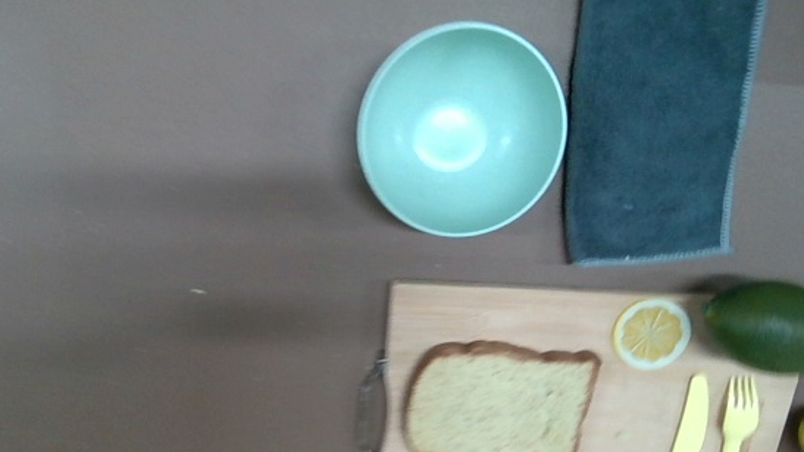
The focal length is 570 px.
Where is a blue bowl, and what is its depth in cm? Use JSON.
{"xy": [462, 126], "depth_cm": 40.7}
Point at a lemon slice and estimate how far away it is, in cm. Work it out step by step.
Location: (651, 329)
Endpoints: (613, 333), (690, 333)
Size in pixels = 690 − 613 = 77 px
Actual size ≈ 5.9 cm
Depth = focal length × actual size / size in pixels = 570 × 5.9 / 77 = 43.7 cm
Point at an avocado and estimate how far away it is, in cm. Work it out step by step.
Location: (756, 317)
Endpoints: (753, 282), (753, 366)
Size in pixels = 366 − 282 = 84 px
Actual size ≈ 5.9 cm
Depth = focal length × actual size / size in pixels = 570 × 5.9 / 84 = 40.0 cm
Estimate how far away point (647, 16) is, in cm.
38.6
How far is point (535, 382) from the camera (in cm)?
44.8
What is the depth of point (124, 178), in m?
0.43
